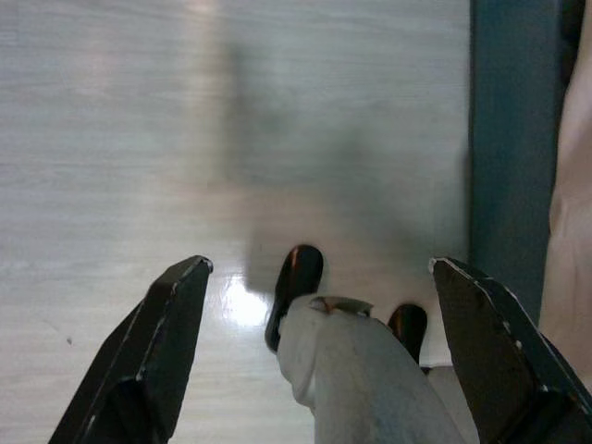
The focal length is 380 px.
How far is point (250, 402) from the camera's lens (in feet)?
2.055

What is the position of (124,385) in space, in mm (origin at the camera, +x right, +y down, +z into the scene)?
(-31, 29, 66)

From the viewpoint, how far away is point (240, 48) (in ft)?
1.974

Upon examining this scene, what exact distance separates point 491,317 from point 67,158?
65.6 centimetres

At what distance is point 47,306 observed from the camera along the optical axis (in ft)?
1.907

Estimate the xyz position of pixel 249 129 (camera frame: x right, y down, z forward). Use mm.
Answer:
(-81, -150, 618)

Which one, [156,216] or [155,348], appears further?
[156,216]

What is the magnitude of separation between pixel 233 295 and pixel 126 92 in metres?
0.365

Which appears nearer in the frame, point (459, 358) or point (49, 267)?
point (459, 358)

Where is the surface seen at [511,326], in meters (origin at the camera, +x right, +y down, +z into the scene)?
(0.043, 0.021, 0.076)

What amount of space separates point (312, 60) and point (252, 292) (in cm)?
39.4

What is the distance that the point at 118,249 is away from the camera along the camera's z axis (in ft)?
1.942

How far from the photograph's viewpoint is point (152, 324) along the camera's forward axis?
76 mm

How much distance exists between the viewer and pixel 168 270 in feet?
0.315

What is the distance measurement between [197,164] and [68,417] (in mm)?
573

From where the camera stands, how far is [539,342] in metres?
0.073

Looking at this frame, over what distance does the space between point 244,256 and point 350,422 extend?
464mm

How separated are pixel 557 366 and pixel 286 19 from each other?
64.9 centimetres

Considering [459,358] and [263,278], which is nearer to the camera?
[459,358]

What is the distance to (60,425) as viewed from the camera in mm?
63

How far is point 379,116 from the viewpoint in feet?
2.102
